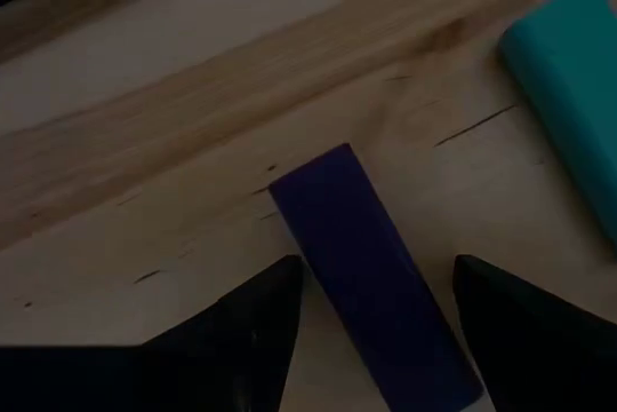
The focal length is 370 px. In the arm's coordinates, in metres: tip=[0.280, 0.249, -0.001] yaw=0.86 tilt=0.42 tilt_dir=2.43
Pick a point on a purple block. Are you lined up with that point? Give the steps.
Purple block: at (343, 206)
Going straight down, the gripper lands at: (379, 274)
Gap right in the image ~ -0.010 m
Gap up in the image ~ 0.018 m
Image right, in the arm's axes = (cos(yaw), sin(yaw)) = (cos(0.86), sin(0.86)) = (0.652, 0.758)
Image up, in the arm's axes = (-sin(yaw), cos(yaw)) = (-0.758, 0.652)
Move = gap right * image right + gap up * image up = -0.010 * (0.652, 0.758) + 0.018 * (-0.758, 0.652) = (-0.020, 0.004) m
Goal = tip + move = (0.280, 0.249) + (-0.020, 0.004) = (0.260, 0.253) m
Length of the move = sqrt((-0.020)**2 + 0.004**2) = 0.02040 m
Lined up (within 0.02 m)? 0.02040 >= 0.02, so no
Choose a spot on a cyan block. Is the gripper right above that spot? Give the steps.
Cyan block: at (606, 126)
Going straight down, the gripper lands at: (379, 274)
Gap right in the image ~ 0.056 m
Gap up in the image ~ 0.038 m
Image right, in the arm's axes = (cos(yaw), sin(yaw)) = (cos(0.86), sin(0.86)) = (0.652, 0.758)
Image up, in the arm's axes = (-sin(yaw), cos(yaw)) = (-0.758, 0.652)
Move = gap right * image right + gap up * image up = 0.056 * (0.652, 0.758) + 0.038 * (-0.758, 0.652) = (0.008, 0.067) m
Goal = tip + move = (0.280, 0.249) + (0.008, 0.067) = (0.288, 0.316) m
Length of the move = sqrt(0.008**2 + 0.067**2) = 0.067 m
Lined up (within 0.02 m)? 0.067 >= 0.02, so no
